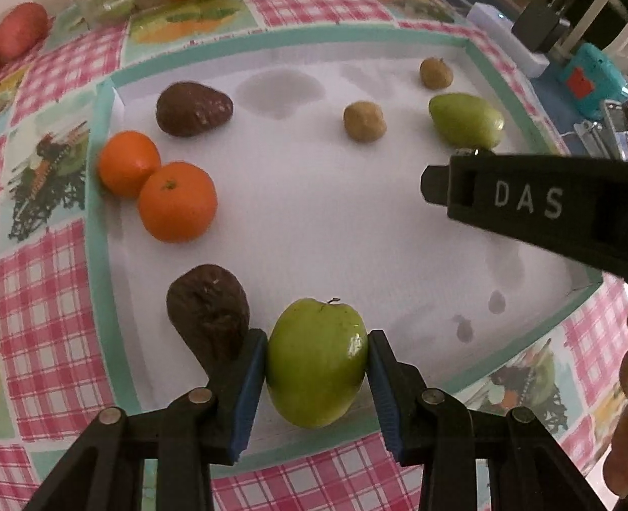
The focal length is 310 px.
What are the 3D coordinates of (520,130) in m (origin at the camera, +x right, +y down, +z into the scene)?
(0.162, -0.098, 0.189)

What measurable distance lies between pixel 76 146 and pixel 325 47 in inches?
7.45

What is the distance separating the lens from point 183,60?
159 mm

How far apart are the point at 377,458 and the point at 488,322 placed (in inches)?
3.82

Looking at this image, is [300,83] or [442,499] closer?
[442,499]

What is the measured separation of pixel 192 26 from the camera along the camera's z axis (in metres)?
0.194

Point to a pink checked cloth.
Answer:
(45, 329)

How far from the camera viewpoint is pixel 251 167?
0.163m

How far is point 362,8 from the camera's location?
222 mm

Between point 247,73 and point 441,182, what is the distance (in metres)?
0.149

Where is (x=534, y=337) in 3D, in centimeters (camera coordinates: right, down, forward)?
(11.9, 4.4, 13.2)

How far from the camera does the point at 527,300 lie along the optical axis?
0.539ft

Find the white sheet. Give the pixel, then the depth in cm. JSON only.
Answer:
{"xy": [333, 213], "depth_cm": 16.1}

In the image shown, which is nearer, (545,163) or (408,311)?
(545,163)

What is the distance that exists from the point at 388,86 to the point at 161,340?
0.710 feet

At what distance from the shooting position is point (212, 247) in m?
0.148

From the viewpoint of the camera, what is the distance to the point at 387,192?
0.556 feet

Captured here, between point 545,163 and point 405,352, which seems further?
point 405,352

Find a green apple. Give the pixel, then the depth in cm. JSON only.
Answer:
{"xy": [318, 362], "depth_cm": 9.6}

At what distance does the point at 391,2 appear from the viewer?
0.783 ft

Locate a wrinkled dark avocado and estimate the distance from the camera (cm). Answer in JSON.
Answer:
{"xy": [209, 312], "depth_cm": 11.2}
